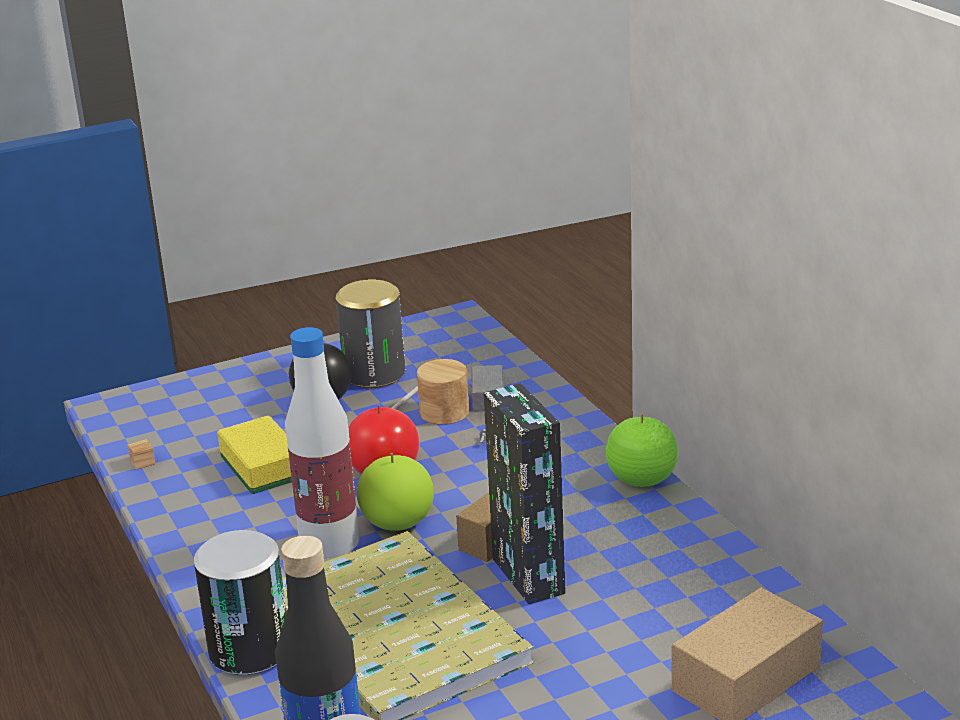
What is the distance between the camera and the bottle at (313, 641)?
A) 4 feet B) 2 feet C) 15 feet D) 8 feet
A)
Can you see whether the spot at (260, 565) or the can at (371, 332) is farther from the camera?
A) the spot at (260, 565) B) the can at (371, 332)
B)
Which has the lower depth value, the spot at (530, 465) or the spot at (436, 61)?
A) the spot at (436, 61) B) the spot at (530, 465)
B)
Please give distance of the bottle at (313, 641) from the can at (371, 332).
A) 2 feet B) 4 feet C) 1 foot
A)
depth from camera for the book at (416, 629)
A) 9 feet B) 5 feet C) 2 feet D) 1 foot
B)
